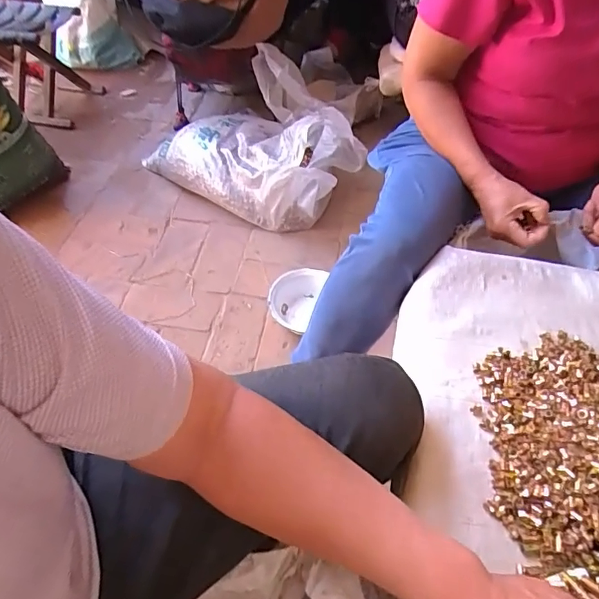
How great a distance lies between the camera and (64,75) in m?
1.553

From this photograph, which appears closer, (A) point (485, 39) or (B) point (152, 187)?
(A) point (485, 39)

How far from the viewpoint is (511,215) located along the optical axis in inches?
26.56

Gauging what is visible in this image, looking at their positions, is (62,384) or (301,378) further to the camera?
(301,378)

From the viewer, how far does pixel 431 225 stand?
2.088 ft

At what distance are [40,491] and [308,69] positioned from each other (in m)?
1.549

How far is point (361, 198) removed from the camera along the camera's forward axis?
1.372 metres

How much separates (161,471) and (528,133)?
0.727 meters

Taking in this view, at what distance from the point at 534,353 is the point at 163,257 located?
895mm

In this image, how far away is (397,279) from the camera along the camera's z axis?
0.652 metres

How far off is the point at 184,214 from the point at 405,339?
0.851 meters

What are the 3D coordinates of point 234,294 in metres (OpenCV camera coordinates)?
(-0.152, -0.013, 1.119)

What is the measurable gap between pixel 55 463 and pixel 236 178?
39.93 inches

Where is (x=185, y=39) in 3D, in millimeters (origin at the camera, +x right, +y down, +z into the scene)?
(-270, -614, 1117)

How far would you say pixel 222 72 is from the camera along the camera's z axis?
1.362m

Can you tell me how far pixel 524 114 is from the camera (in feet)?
2.420

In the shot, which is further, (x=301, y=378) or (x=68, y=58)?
(x=68, y=58)

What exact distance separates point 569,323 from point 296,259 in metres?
0.700

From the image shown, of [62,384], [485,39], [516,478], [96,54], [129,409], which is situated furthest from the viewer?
[96,54]

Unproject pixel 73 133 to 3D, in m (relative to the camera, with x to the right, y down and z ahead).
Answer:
(-0.717, -0.530, 1.510)

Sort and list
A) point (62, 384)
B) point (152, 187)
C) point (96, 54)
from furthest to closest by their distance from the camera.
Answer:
point (96, 54) → point (152, 187) → point (62, 384)

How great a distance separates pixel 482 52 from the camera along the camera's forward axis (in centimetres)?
72.4

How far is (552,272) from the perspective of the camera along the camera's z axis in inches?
26.11
